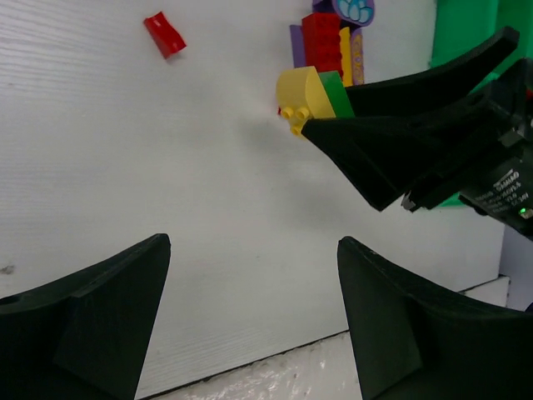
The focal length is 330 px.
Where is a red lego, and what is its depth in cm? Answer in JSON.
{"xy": [169, 41], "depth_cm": 25.5}
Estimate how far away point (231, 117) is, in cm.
30.7
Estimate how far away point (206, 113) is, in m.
0.29
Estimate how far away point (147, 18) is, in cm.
25.0
